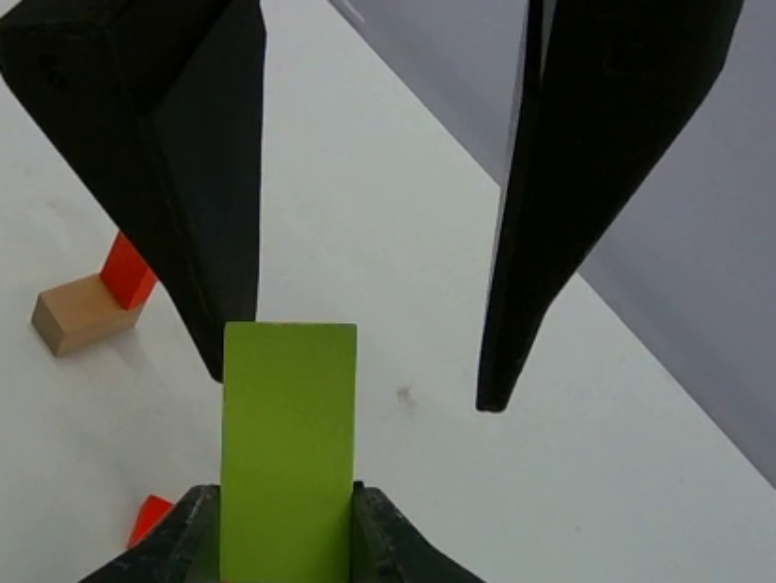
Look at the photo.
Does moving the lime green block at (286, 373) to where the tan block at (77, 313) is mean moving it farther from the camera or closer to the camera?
farther
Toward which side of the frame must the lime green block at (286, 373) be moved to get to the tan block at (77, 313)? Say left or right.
left
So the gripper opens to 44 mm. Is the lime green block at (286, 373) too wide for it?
no
